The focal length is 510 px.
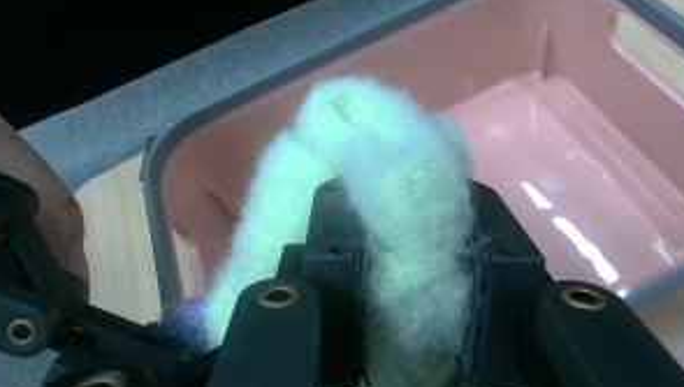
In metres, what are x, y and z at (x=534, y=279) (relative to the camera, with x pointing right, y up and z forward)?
(0.028, -0.013, 0.074)

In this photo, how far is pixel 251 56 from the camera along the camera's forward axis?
1.220m

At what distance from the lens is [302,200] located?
3.76 inches

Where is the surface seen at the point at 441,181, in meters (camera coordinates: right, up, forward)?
(0.017, 0.002, 0.084)

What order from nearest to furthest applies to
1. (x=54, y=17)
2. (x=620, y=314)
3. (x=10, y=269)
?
1. (x=620, y=314)
2. (x=10, y=269)
3. (x=54, y=17)

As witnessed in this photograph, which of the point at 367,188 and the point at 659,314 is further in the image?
the point at 659,314

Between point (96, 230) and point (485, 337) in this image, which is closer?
point (485, 337)

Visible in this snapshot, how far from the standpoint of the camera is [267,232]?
0.098m

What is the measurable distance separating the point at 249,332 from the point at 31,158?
4.62 inches

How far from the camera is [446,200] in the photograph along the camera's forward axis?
8.4cm

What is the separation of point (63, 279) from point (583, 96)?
31.0 centimetres

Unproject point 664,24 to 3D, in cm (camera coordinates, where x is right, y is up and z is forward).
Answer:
(15.1, 7.9, 23.2)

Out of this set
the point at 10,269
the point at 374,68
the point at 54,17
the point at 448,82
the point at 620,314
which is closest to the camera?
the point at 620,314

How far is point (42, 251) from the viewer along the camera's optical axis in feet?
0.338

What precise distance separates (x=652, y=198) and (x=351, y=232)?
255mm

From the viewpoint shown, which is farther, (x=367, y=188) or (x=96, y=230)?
(x=96, y=230)

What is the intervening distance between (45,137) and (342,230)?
4.625 ft

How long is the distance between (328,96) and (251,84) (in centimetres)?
20.4

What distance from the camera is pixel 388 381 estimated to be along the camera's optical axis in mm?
81

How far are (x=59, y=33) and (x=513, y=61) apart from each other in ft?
3.435

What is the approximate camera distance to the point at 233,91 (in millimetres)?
283

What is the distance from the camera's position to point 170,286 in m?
0.229

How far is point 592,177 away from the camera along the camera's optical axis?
0.288 metres
